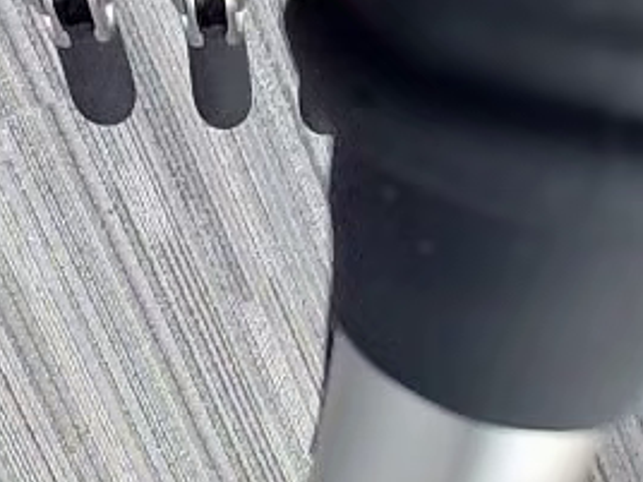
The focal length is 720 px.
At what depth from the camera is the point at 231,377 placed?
2.043ft

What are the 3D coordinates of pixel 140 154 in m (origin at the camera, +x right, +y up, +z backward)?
(-0.151, 0.072, -0.603)

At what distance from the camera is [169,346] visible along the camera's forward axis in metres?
0.598

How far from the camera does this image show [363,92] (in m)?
0.049

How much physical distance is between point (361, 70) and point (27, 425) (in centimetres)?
55.9

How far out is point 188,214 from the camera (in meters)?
0.618

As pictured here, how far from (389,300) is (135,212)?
0.564 meters

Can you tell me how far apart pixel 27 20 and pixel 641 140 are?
60.2 cm

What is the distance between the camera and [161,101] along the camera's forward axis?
61.6 cm

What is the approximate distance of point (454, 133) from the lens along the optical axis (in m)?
0.047

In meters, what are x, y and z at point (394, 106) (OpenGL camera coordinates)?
(0.005, 0.009, -0.048)

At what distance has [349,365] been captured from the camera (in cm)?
6.2

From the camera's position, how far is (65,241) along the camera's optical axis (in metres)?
0.566

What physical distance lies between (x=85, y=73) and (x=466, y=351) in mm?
132

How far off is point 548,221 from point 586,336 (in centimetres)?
1.1

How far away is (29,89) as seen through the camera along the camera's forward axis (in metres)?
0.564

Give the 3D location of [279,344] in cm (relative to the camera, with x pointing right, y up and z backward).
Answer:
(-3.7, -9.3, -64.9)
